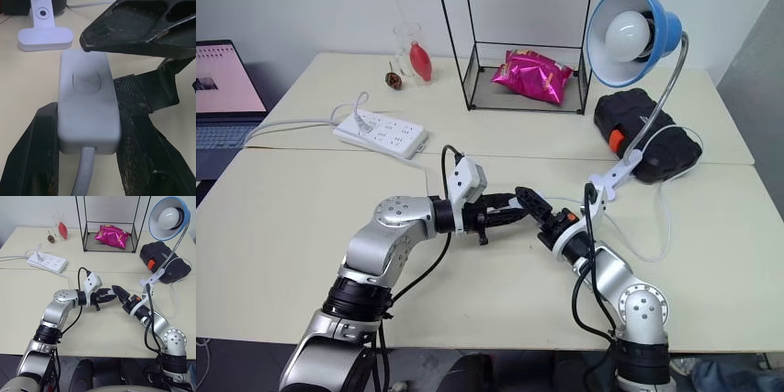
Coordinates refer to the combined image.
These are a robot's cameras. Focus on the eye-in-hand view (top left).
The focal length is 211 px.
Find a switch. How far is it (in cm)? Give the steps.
Position in the image: (88, 101)
Endpoints: (57, 132), (121, 132)
Size in pixels = 121 - 57 = 64 px
Real size ~ 2.3 cm
Depth = focal length * real size / size in pixels = 211 * 2.3 / 64 = 7.6 cm
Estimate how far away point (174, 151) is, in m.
0.064
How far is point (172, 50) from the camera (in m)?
0.066
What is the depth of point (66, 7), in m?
0.376
